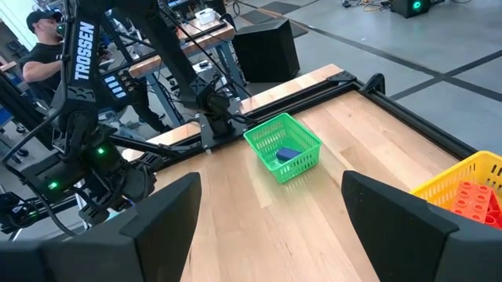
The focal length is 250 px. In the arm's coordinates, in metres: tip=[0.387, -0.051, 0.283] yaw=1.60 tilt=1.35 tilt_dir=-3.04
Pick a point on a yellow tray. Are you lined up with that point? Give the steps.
Yellow tray: at (460, 182)
Going straight down, the gripper lands: below the picture
Offset right in the picture ≈ 0.213 m
Offset up in the picture ≈ 0.176 m
Picture right, in the arm's axes = (cos(yaw), sin(yaw)) = (cos(1.60), sin(1.60)) = (-0.029, 1.000)
Picture up, in the arm's axes = (-sin(yaw), cos(yaw)) = (-1.000, -0.029)
Move = offset right × picture right + offset up × picture up = 0.213 × (-0.029, 1.000) + 0.176 × (-1.000, -0.029) = (-0.182, 0.208) m
New position = tip + move = (0.387, -0.051) + (-0.182, 0.208) = (0.205, 0.157) m
Length of the move = √((-0.182)² + 0.208²) = 0.276 m
Lined up (within 0.02 m)? 0.276 ≥ 0.02, so no
